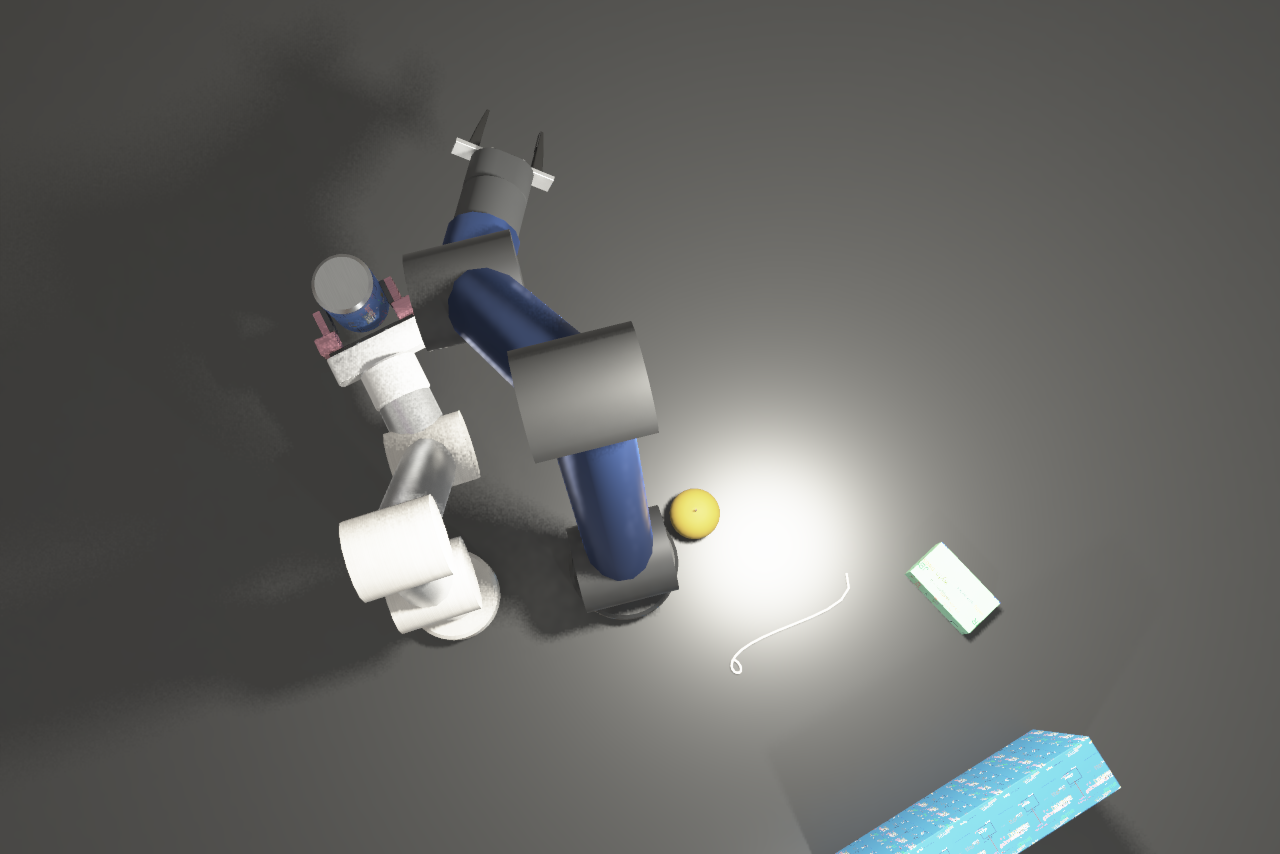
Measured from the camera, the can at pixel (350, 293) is 5 feet away.
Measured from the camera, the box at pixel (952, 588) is 5 feet away.
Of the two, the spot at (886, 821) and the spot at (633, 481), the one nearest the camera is the spot at (633, 481).
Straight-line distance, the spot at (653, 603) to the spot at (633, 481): 1 foot.
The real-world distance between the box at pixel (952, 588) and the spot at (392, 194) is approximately 3 feet.
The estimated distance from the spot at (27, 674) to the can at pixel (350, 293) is 2 feet.
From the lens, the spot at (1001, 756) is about 5 feet away.
